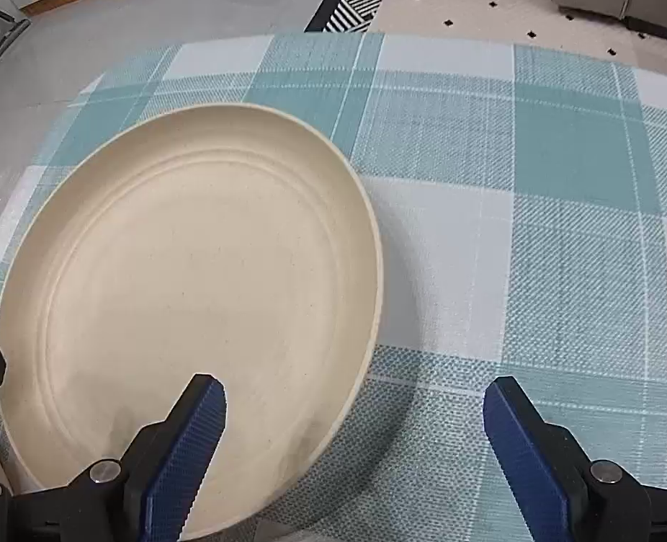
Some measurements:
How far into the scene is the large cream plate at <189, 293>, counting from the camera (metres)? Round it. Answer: about 0.19 metres
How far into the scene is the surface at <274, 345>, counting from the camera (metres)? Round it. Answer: about 0.17 metres
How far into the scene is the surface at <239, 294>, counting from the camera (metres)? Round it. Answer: about 0.19 metres
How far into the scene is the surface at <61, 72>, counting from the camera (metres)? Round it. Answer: about 1.23 metres
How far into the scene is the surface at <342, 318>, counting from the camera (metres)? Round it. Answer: about 0.17 metres
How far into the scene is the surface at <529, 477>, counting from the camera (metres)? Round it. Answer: about 0.08 metres
